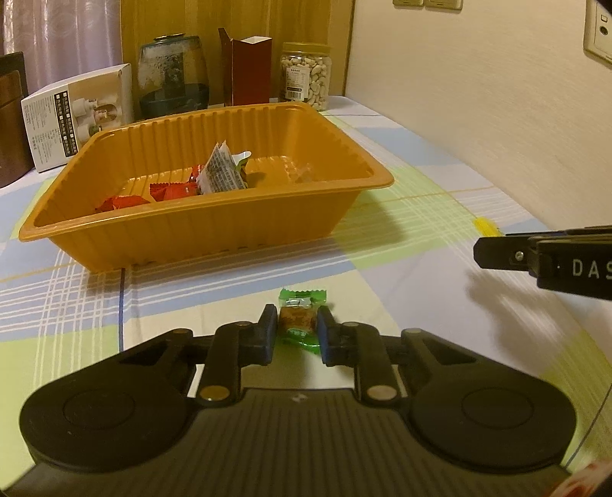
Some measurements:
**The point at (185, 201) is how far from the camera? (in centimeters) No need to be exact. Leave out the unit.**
15

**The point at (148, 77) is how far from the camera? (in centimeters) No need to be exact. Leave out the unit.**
35

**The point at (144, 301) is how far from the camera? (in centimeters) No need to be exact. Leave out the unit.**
17

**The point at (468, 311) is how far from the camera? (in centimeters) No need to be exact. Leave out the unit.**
18

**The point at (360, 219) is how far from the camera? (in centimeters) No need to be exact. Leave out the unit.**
26

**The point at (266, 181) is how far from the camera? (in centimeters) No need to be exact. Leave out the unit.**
30

